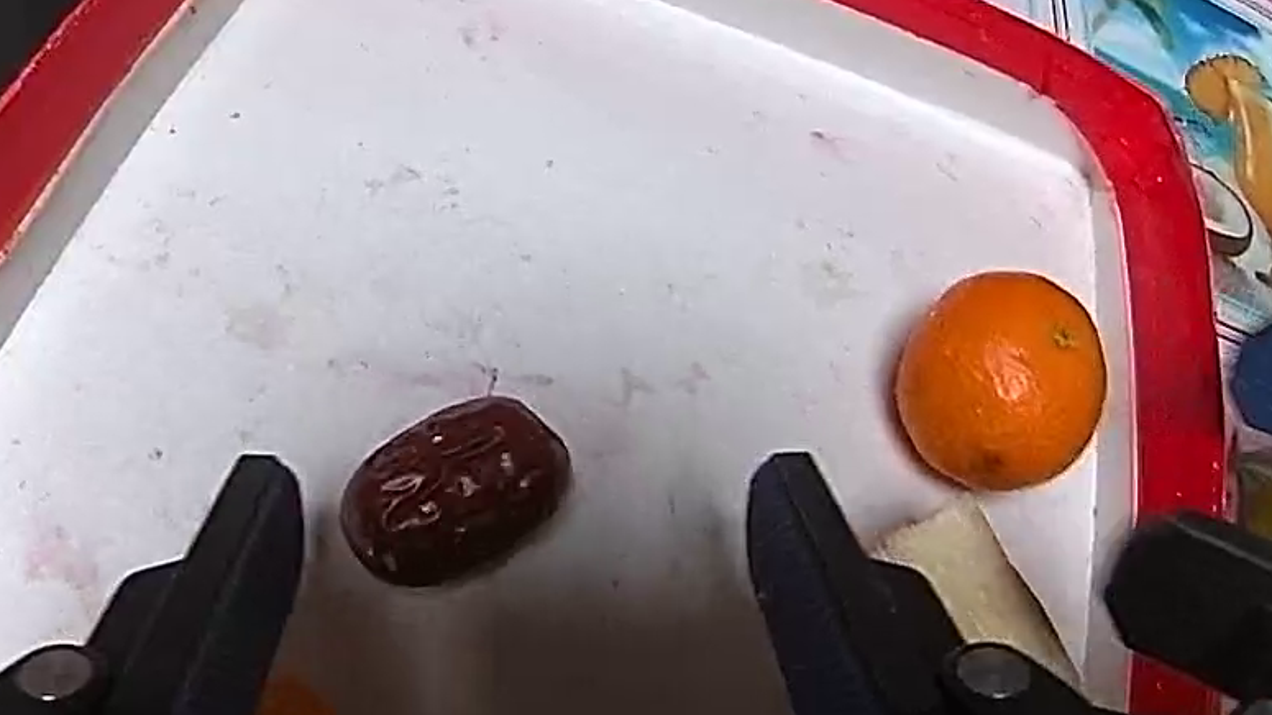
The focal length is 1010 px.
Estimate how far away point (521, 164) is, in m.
0.185
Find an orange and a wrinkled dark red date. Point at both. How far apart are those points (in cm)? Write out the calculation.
Orange: at (997, 387), depth ≈ 14.3 cm
Wrinkled dark red date: at (468, 476), depth ≈ 13.1 cm
Offset across the image ≈ 8.1 cm
Depth offset = 14.3 - 13.1 = 1.2 cm
Straight-line distance = sqrt(offset across the image^2 + depth offset^2) = sqrt(8.1^2 + 1.2^2) = 8.2 cm
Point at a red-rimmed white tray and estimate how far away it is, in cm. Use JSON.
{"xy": [440, 107], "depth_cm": 19.0}
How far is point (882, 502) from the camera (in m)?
0.158
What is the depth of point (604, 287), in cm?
17.3
